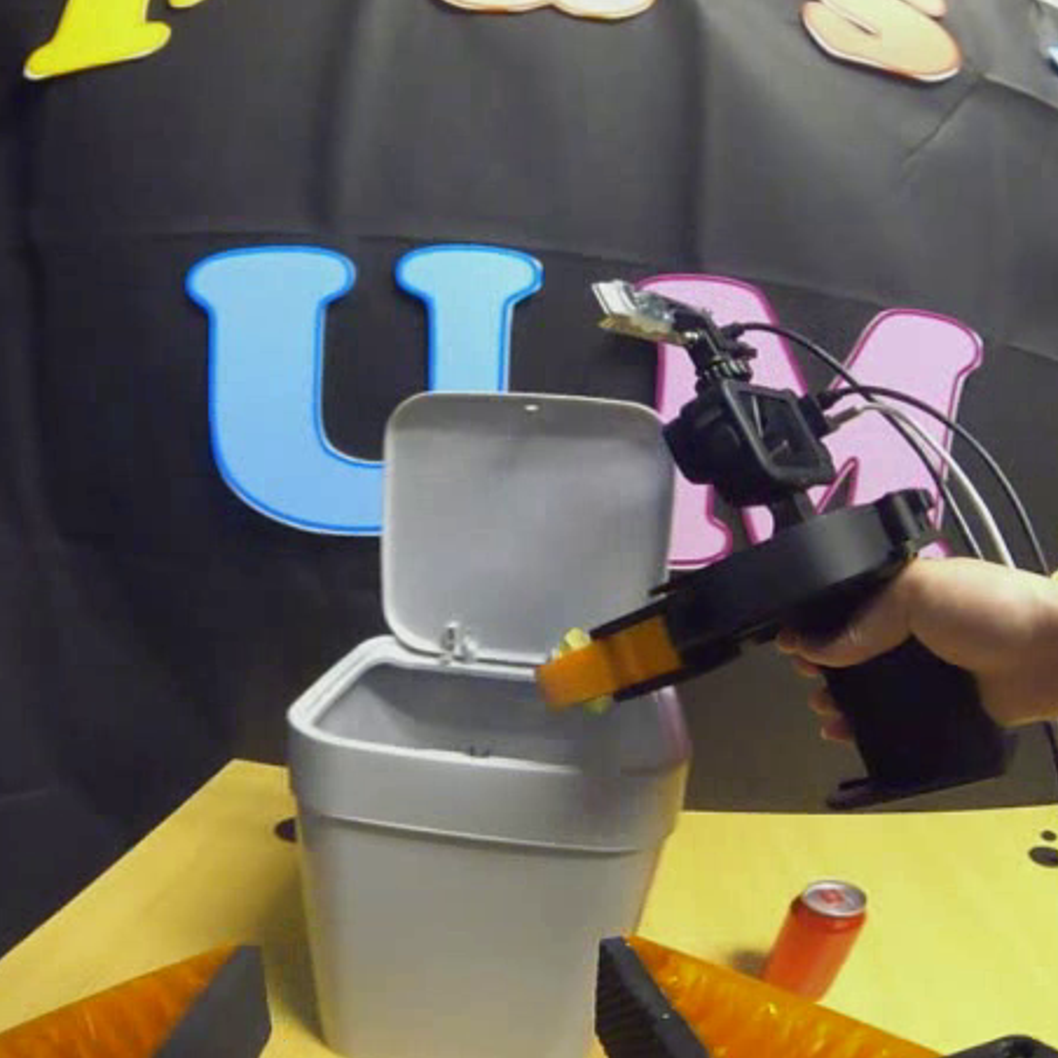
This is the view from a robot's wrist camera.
Question: How wide does the lid seen at (520, 473) measure in centimeters? No need to be exact.
Answer: 19

Question: Q: distance between the can seen at (834, 907) and the lid seen at (520, 473) in centimeters? No need to be exact.
Answer: 42

Question: Estimate how far from the lens the lid seen at (520, 473) is. (in centimeters) No need to be exact.
Answer: 47

